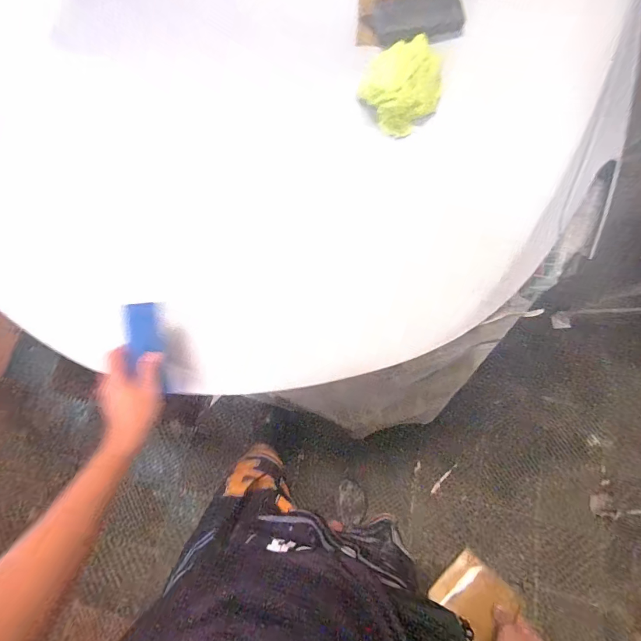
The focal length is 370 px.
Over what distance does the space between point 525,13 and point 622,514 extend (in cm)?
132.8

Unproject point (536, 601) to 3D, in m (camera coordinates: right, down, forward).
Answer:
(0.637, 0.827, 1.094)

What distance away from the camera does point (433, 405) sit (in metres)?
0.926

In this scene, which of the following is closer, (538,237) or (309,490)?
(538,237)

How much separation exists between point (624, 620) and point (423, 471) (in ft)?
2.192

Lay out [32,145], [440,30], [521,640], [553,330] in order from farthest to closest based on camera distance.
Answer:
[553,330]
[32,145]
[440,30]
[521,640]

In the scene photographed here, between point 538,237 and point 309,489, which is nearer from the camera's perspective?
point 538,237

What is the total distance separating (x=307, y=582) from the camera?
41.1cm

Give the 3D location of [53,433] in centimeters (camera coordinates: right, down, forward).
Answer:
(-99.5, 42.1, 138.9)

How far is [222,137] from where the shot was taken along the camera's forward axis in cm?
80.7

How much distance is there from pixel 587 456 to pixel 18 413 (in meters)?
2.000

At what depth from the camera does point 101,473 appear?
43.8cm

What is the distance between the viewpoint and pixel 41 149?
2.707 feet

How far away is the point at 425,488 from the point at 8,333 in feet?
5.317

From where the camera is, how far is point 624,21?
2.023 feet

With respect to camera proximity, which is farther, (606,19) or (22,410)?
(22,410)

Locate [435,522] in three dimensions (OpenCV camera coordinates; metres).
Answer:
(0.371, 0.654, 1.206)

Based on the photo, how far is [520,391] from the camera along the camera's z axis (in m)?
1.368

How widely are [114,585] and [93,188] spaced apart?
110.2 cm

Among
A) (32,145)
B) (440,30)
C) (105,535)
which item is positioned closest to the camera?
(440,30)

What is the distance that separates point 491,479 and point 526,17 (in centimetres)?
121.6

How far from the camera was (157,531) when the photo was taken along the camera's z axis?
119.9 centimetres

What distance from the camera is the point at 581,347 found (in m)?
1.280
